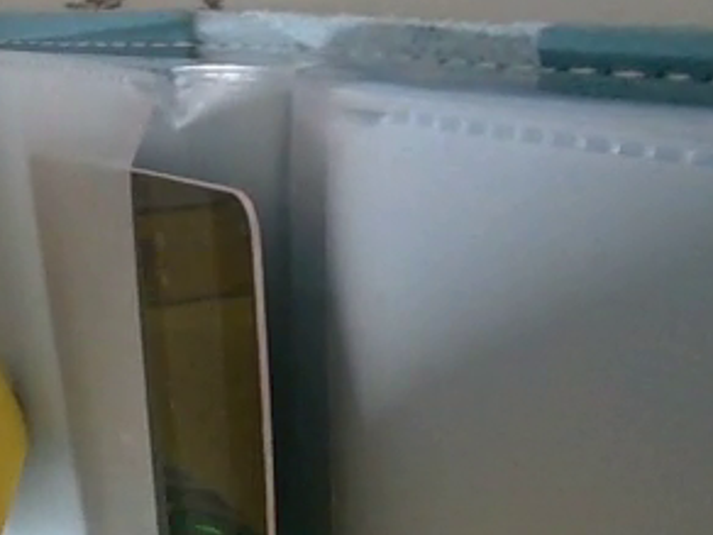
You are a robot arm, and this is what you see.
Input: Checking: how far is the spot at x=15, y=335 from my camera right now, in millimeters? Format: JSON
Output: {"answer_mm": 120}
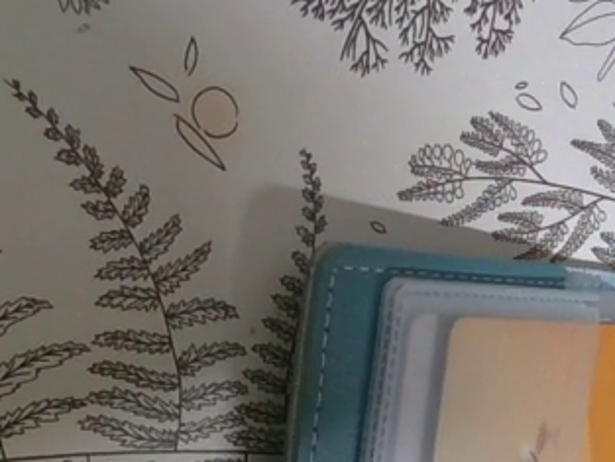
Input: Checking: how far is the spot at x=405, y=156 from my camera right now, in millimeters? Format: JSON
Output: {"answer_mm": 131}
